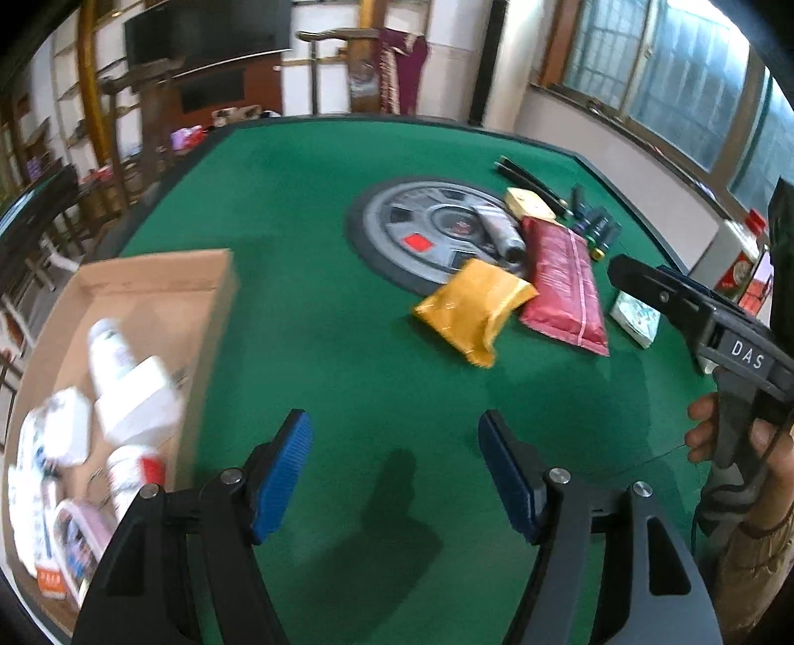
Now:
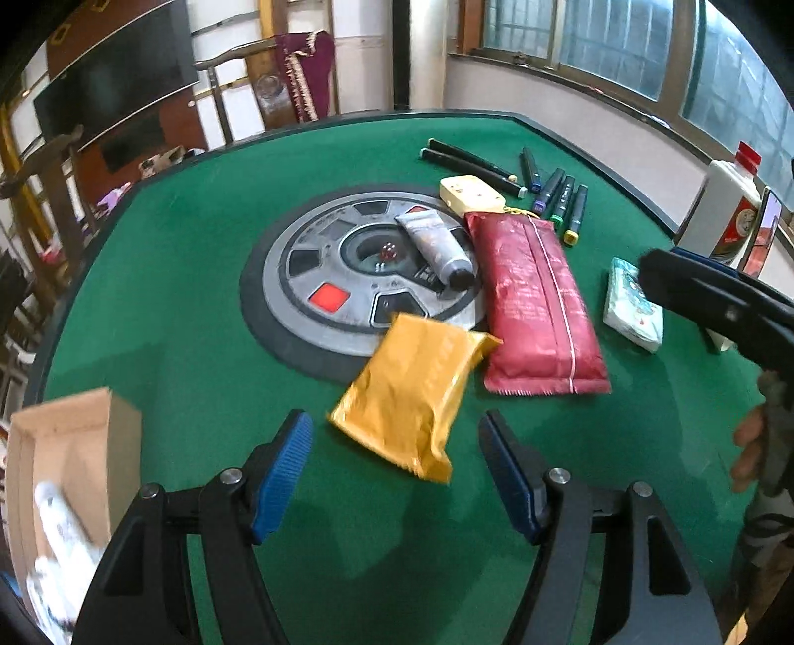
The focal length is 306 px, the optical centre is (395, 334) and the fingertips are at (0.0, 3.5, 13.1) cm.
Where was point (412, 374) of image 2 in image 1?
[479, 289]
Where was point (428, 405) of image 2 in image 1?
[486, 311]
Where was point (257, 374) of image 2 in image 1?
[357, 278]
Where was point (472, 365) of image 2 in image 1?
[517, 300]
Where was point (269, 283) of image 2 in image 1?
[369, 222]
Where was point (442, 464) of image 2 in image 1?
[489, 353]
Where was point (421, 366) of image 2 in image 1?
[485, 288]
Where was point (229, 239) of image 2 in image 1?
[331, 185]
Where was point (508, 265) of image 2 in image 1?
[548, 253]
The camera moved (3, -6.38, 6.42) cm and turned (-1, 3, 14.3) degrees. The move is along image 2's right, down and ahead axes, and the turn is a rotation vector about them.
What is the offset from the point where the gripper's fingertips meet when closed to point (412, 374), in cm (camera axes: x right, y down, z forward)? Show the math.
In image 1: (479, 289)
Lens distortion: small
With the camera's turn undone = (479, 289) rotated by (1, -3, -14.3) degrees = (448, 267)
Shift in y = 267 - 374 = -107 px
Pixels from centre = 267 - 334 = -67 px
Depth = (focal length × move down - pixels from centre × move ahead) / shift = (306 × (-6.38) - (-67) × 6.42) / (-107) = (-1952.28 - (-430.14)) / (-107) = -1522.14 / (-107) = 14.2 cm
Right of the camera = (x - centre x) × depth / focal length = (412 - 395) × 14.2 / 306 = 0.8 cm
Down from the camera = (y - centre y) × depth / focal length = (374 - 334) × 14.2 / 306 = 1.9 cm
Offset = (right, down, depth) - fingertips = (0.8, 1.9, 14.2) - (0.0, 3.5, 13.1) = (0.8, -1.6, 1.1) cm
Between the fingers? no
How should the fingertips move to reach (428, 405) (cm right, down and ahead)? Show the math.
In image 1: (486, 311)
Lens distortion: small
With the camera's turn undone = (486, 311) rotated by (1, -3, -14.3) degrees = (460, 286)
Shift in y = 286 - 405 = -119 px
Pixels from centre = 286 - 334 = -48 px
Depth = (focal length × move down - pixels from centre × move ahead) / shift = (306 × (-6.38) - (-48) × 6.42) / (-119) = (-1952.28 - (-308.16)) / (-119) = -1644.12 / (-119) = 13.8 cm
Right of the camera = (x - centre x) × depth / focal length = (428 - 395) × 13.8 / 306 = 1.5 cm
Down from the camera = (y - centre y) × depth / focal length = (405 - 334) × 13.8 / 306 = 3.2 cm
Offset = (right, down, depth) - fingertips = (1.5, 3.2, 13.8) - (0.0, 3.5, 13.1) = (1.5, -0.3, 0.7) cm
Between the fingers? maybe
